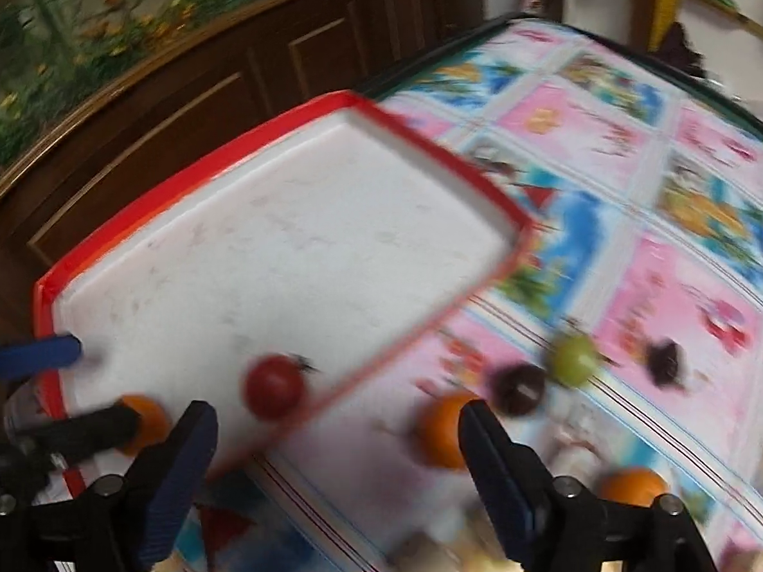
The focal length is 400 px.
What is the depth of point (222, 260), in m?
0.25
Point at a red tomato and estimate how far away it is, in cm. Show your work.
Location: (274, 385)
Opposite edges: (270, 420), (280, 354)
Apparent size = √((280 - 270)² + (420 - 354)²) = 67 px
Actual size ≈ 3.1 cm
Distance = focal length × actual size / apparent size = 400 × 3.1 / 67 = 18.5 cm
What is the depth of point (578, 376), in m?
0.16
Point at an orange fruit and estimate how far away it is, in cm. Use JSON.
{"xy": [438, 422], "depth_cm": 15.5}
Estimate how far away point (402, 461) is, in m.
0.17
